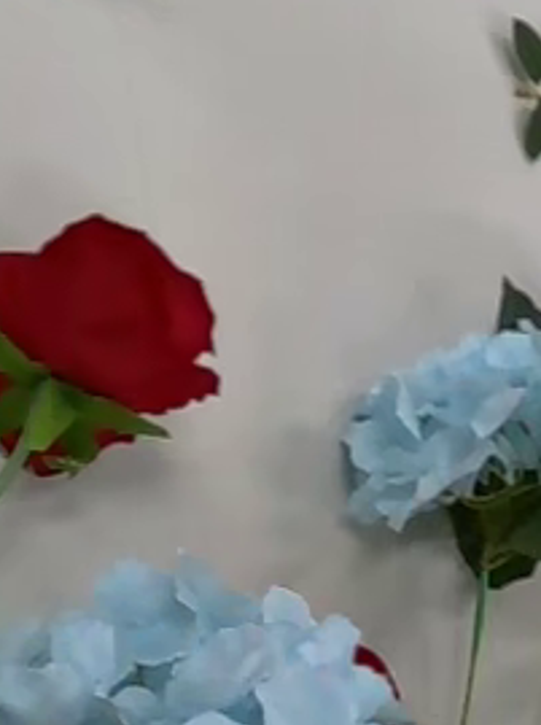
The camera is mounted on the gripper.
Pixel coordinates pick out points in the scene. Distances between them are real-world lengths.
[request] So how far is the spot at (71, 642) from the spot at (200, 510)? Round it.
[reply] about 0.15 meters
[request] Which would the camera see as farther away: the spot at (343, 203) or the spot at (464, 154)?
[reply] the spot at (464, 154)
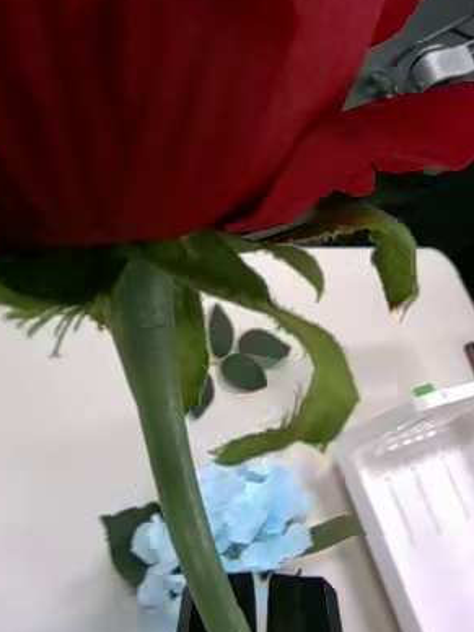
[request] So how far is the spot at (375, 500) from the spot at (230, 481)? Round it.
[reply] about 0.20 meters
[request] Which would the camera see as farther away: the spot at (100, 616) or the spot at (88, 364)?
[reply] the spot at (88, 364)
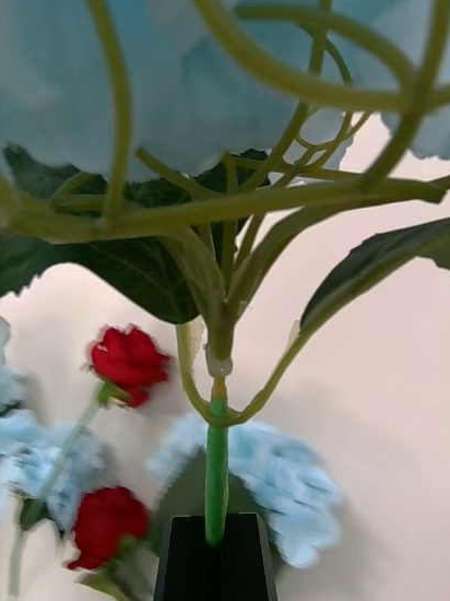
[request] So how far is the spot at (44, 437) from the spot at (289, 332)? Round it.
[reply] about 0.28 meters
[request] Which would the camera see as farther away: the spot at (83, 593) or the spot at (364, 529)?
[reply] the spot at (83, 593)
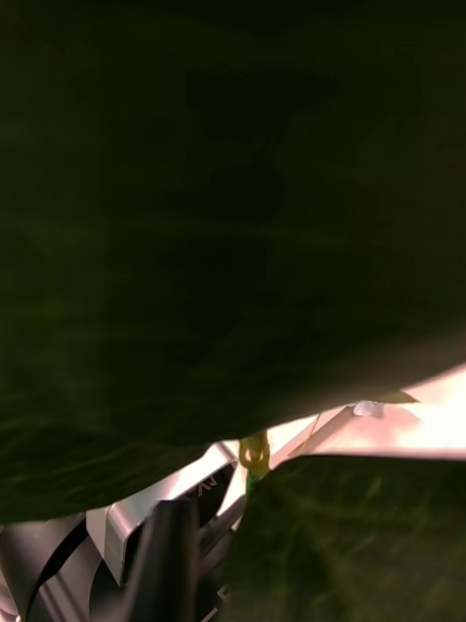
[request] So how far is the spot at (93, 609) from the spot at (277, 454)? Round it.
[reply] about 0.53 meters
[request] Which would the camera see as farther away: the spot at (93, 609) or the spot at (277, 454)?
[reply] the spot at (277, 454)
